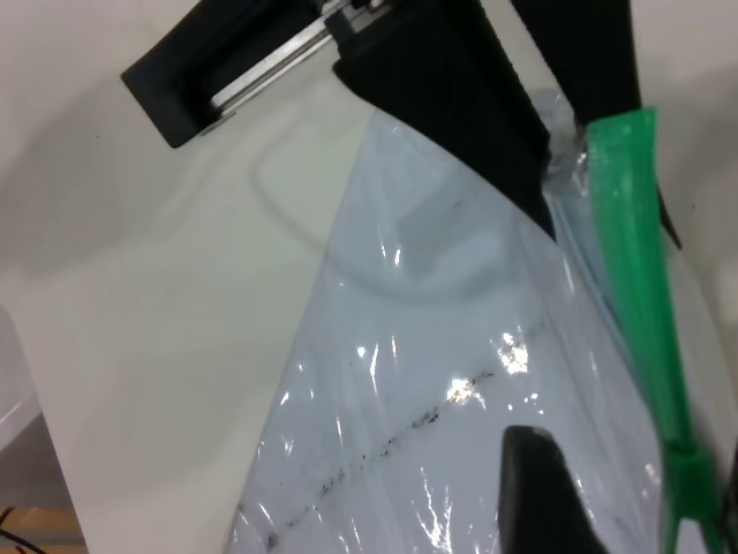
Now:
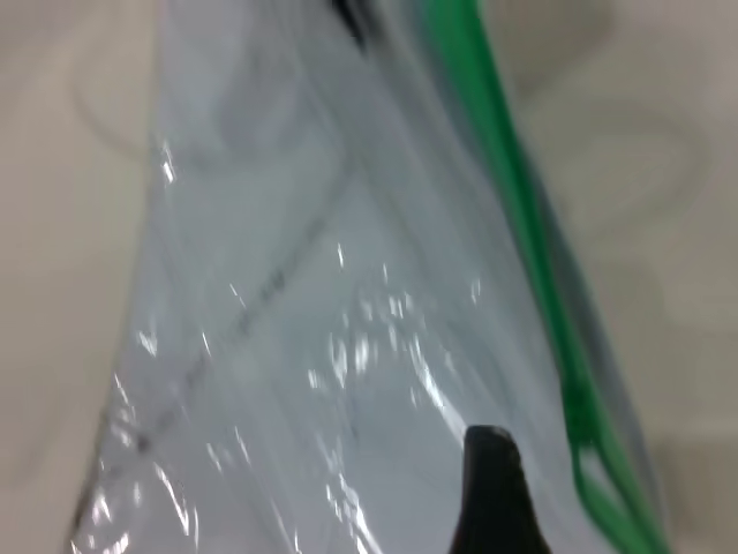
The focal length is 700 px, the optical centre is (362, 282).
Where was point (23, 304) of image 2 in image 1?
[205, 295]
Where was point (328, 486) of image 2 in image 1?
hidden
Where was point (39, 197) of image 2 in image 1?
[217, 196]
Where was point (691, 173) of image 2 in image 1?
out of view
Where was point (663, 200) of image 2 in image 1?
out of view
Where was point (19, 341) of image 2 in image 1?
[202, 329]
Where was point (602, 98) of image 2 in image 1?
out of view
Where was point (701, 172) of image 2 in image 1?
out of view
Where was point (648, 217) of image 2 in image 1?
out of view
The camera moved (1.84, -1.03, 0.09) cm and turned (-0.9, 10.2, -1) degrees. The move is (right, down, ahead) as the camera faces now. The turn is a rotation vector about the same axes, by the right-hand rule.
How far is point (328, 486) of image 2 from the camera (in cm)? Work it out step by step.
In image 1: hidden, so can't triangulate
Estimated depth ≈ 24.9 cm
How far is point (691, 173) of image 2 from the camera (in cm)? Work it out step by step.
In image 1: out of view, so can't triangulate
Estimated depth ≈ 23.4 cm
